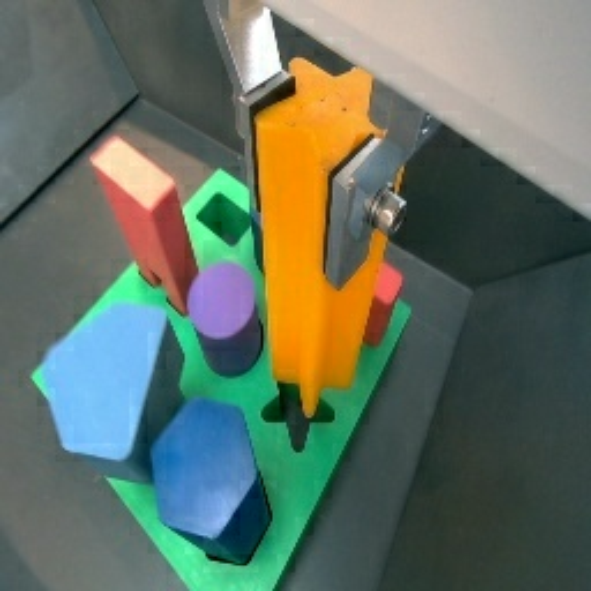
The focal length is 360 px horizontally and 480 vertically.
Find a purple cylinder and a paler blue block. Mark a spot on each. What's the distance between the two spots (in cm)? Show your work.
Purple cylinder: at (222, 303), depth ≈ 26.0 cm
Paler blue block: at (111, 382), depth ≈ 18.1 cm
Gap across the image ≈ 5.1 cm
Depth gap = 26.0 - 18.1 = 7.9 cm
Straight-line distance = √(gap across the image² + depth gap²) = √(5.1² + 7.9²) = 9.4 cm
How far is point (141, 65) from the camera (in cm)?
48.8
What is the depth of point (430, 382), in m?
0.338
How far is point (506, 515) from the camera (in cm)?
23.1
